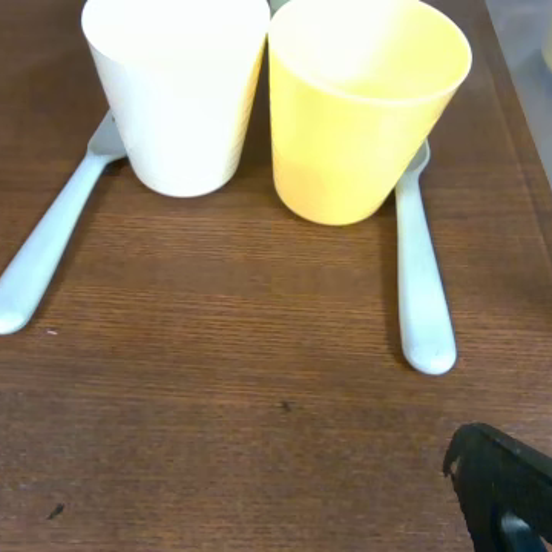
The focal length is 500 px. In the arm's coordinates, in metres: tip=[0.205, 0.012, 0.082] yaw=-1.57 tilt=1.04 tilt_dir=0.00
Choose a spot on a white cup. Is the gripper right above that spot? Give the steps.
White cup: at (172, 112)
Going straight down, the gripper lands at: (218, 523)
Gap right in the picture ~ -0.021 m
Gap up in the picture ~ 0.142 m
Picture right, in the arm's axes = (cos(yaw), sin(yaw)) = (cos(-1.57), sin(-1.57)) = (0.001, -1.000)
Picture up, in the arm's axes = (-sin(yaw), cos(yaw)) = (1.000, 0.001)
Move = gap right * picture right + gap up * picture up = -0.021 * (0.001, -1.000) + 0.142 * (1.000, 0.001) = (0.142, 0.021) m
New position = tip + move = (0.205, 0.012) + (0.142, 0.021) = (0.347, 0.033) m
Distance to move = sqrt(0.142**2 + 0.021**2) = 0.144 m
Lined up (within 0.02 m)? 0.144 >= 0.02, so no
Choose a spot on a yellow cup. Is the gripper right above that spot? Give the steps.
Yellow cup: at (370, 55)
Going straight down, the gripper lands at: (218, 523)
Gap right in the picture ~ 0.065 m
Gap up in the picture ~ 0.183 m
Picture right, in the arm's axes = (cos(yaw), sin(yaw)) = (cos(-1.57), sin(-1.57)) = (0.001, -1.000)
Picture up, in the arm's axes = (-sin(yaw), cos(yaw)) = (1.000, 0.001)
Move = gap right * picture right + gap up * picture up = 0.065 * (0.001, -1.000) + 0.183 * (1.000, 0.001) = (0.183, -0.065) m
New position = tip + move = (0.205, 0.012) + (0.183, -0.065) = (0.388, -0.053) m
Distance to move = sqrt(0.183**2 + (-0.065)**2) = 0.194 m
Lined up (within 0.02 m)? 0.194 >= 0.02, so no
